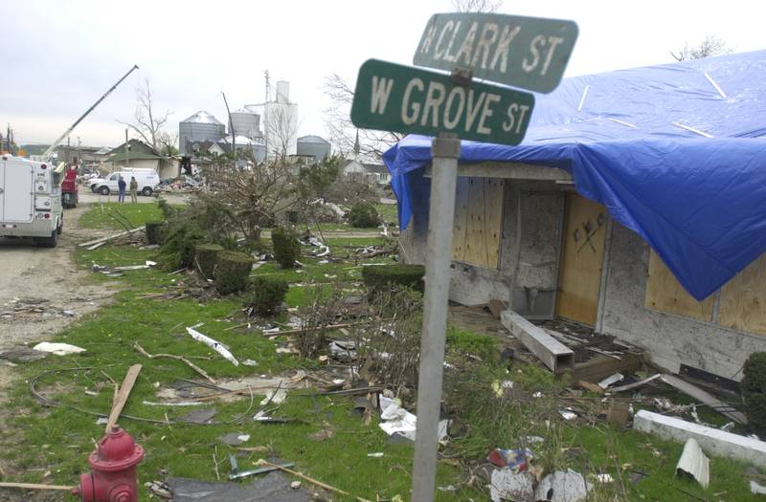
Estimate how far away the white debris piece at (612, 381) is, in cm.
728.1
